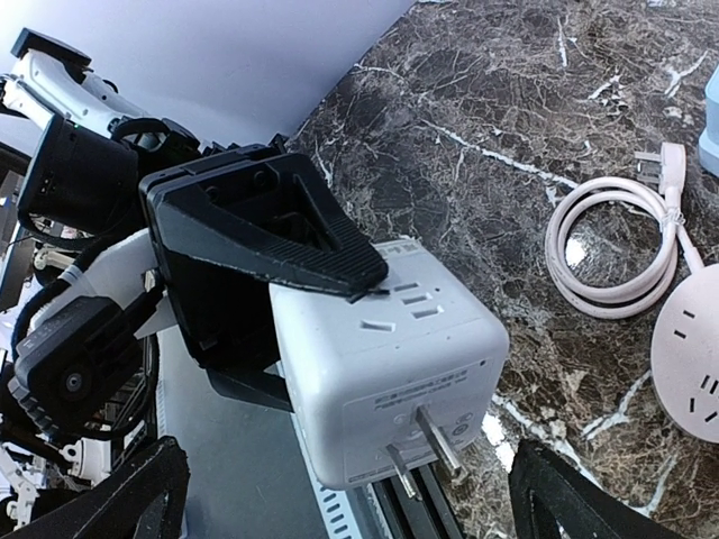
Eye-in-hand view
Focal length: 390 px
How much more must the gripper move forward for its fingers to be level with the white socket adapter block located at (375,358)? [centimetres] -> Around 0.5 centimetres to go.
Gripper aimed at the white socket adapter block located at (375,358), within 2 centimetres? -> No.
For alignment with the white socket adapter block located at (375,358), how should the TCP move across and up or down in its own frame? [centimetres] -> It's 0.6 centimetres right and 3.3 centimetres up in the gripper's frame.
